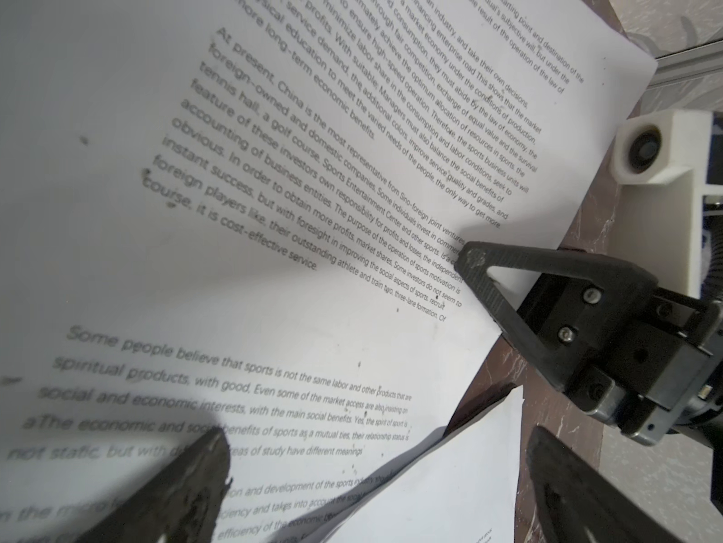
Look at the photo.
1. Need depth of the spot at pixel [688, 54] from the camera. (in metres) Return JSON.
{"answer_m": 0.427}
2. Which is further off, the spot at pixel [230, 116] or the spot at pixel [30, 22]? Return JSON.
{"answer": "spot at pixel [230, 116]"}
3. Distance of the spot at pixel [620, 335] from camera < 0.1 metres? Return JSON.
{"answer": false}
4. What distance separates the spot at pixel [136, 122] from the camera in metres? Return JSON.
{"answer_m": 0.078}
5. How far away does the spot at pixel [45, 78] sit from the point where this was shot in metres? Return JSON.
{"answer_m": 0.068}
